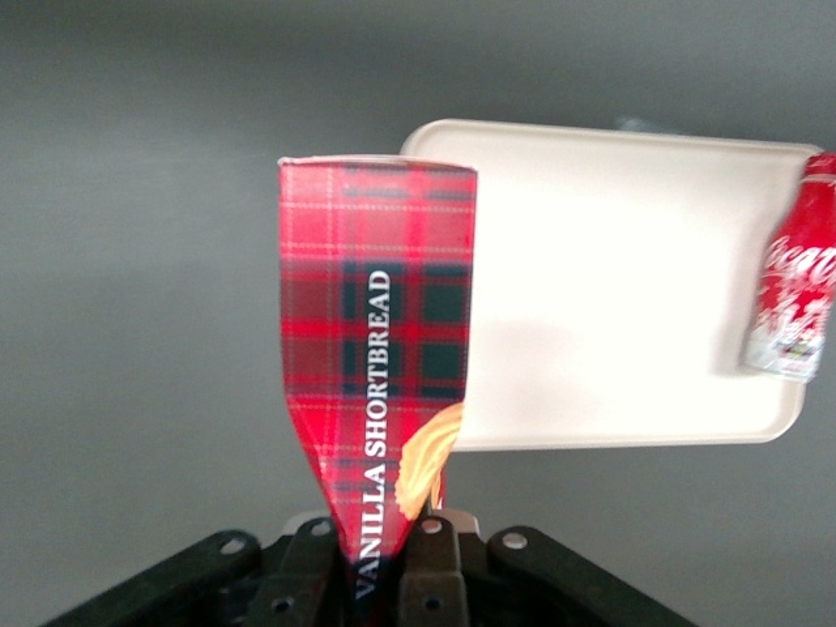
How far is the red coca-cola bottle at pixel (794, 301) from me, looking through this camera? It's 42.6cm away.
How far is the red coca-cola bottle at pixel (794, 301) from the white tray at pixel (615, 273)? That's roughly 15.1cm.
